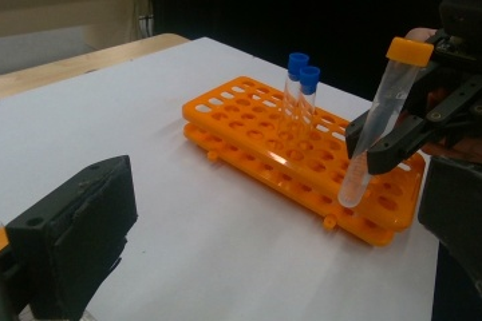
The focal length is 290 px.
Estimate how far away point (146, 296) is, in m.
0.203
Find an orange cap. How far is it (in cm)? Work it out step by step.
Location: (409, 51)
Edge pixels: (407, 63), (412, 40)
Span in the image = sqrt((412 - 407)^2 + (63 - 40)^2) = 24 px
Physical span: about 1.2 cm
Depth = focal length * physical span / span in the image = 290 * 1.2 / 24 = 14.5 cm
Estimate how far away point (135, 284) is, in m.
0.208
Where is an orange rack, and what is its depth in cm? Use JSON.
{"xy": [300, 165], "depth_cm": 26.2}
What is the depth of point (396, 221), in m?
0.230
